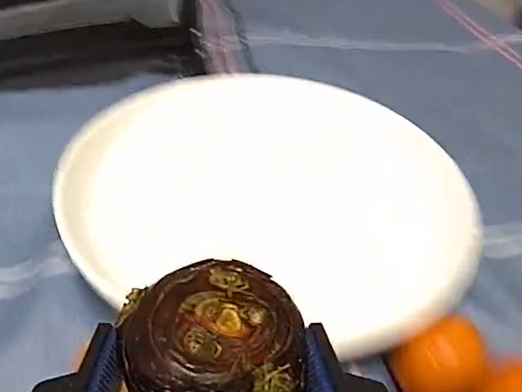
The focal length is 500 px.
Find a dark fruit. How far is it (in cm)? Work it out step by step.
Position in the image: (214, 351)
Edge pixels: (121, 353), (306, 353)
Size in pixels = 306 − 121 = 185 px
True size ≈ 4.0 cm
Distance = focal length × true size ÷ size in pixels = 500 × 4.0 ÷ 185 = 10.8 cm
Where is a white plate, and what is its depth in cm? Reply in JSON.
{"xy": [265, 199], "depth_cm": 32.4}
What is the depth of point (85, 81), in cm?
46.2
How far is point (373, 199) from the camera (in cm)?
32.2
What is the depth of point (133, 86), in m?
0.451
